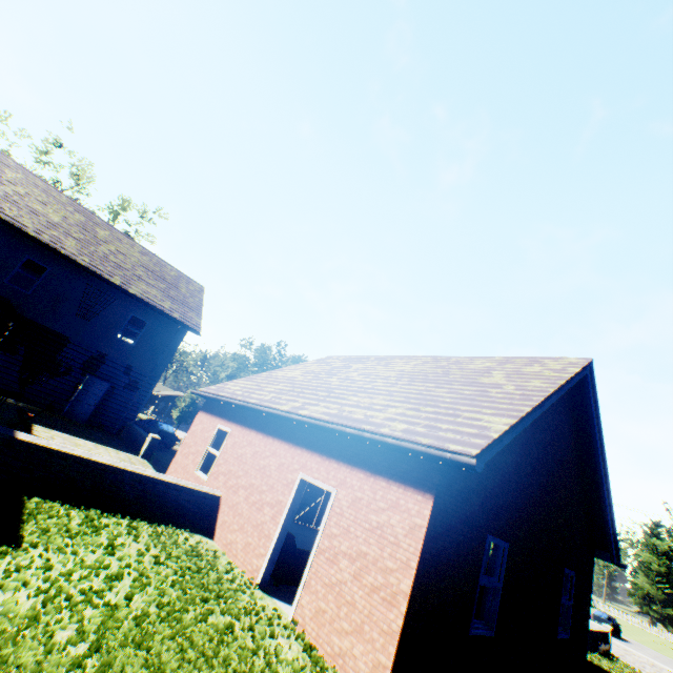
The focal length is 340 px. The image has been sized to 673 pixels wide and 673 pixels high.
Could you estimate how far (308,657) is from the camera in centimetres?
473

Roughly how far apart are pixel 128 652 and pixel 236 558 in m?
4.24

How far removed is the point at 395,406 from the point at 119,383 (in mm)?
16878

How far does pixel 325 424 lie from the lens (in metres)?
7.02

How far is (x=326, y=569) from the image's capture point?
5.78 m

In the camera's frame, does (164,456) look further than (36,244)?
Yes

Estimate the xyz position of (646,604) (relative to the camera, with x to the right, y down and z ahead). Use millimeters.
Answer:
(70519, 60941, 76625)

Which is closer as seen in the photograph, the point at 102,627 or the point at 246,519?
the point at 102,627

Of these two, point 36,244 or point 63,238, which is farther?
point 63,238

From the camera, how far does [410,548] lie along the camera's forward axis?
5.02 metres

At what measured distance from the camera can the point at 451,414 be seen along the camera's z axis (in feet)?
21.5

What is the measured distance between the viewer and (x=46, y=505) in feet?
20.2

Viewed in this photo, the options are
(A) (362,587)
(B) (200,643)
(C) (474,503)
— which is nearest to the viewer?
(B) (200,643)

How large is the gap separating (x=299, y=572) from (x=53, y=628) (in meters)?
5.11

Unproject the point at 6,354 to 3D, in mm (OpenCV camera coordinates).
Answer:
(-15070, 841, 15383)

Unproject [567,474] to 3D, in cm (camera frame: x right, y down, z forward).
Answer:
(649, 389, 947)

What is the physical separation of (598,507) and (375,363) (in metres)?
8.45

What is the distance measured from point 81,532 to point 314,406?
194 inches

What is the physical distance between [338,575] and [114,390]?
17290 mm

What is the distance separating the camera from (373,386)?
32.0ft

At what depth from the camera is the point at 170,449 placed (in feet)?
84.3

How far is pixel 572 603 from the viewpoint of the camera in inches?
367

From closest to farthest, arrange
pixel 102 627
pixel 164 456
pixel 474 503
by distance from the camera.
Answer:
1. pixel 102 627
2. pixel 474 503
3. pixel 164 456
